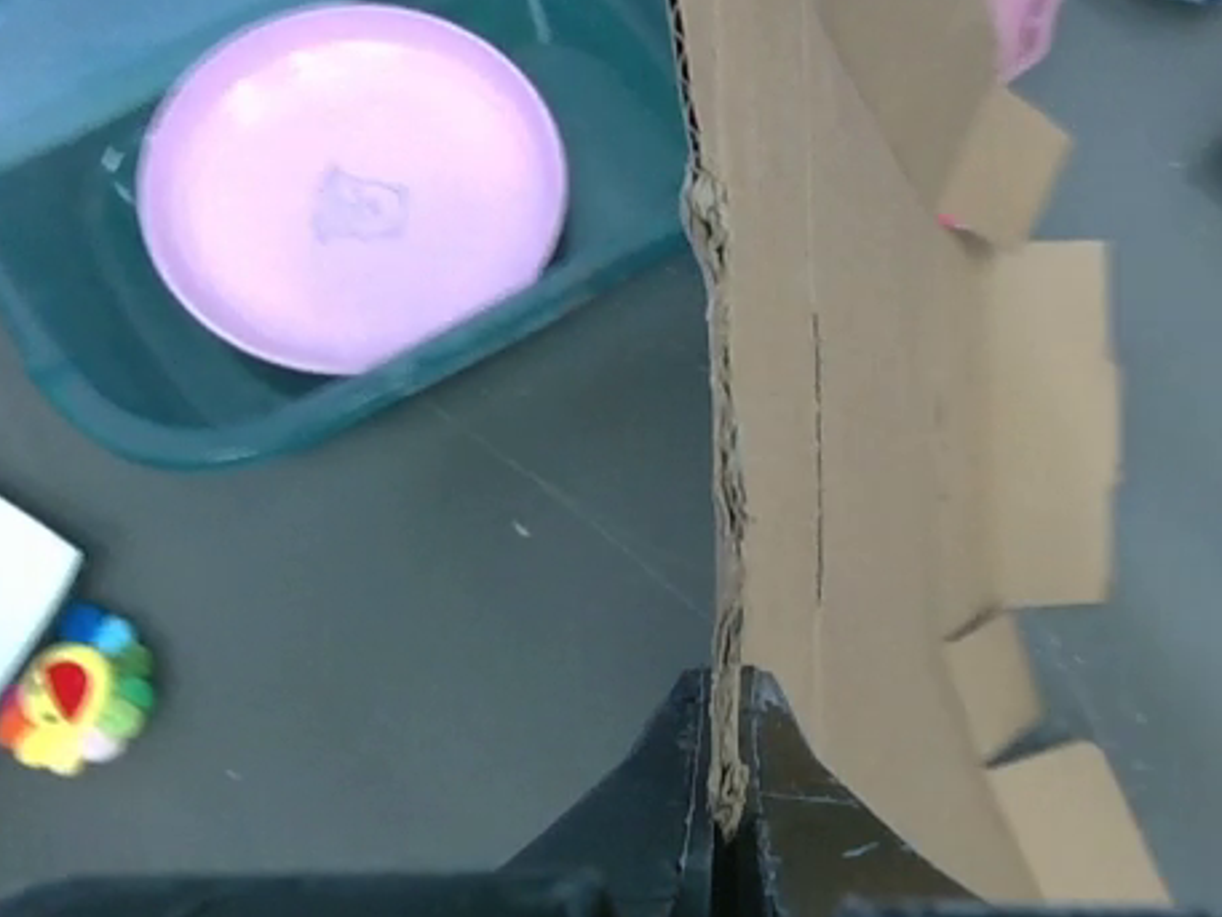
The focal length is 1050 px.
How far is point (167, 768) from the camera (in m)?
0.462
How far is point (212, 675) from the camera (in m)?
0.472
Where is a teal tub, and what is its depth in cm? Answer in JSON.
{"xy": [41, 209], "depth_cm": 48.5}
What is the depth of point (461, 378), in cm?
51.4
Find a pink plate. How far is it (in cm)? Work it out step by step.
Position in the image: (348, 153)
Endpoints: (159, 274), (534, 86)
Size in the image = sqrt((534 - 159)^2 + (274 - 86)^2) = 419 px
True size ≈ 20.0 cm
Distance from the camera = focal length * true size / size in the image = 1050 * 20.0 / 419 = 50.1 cm
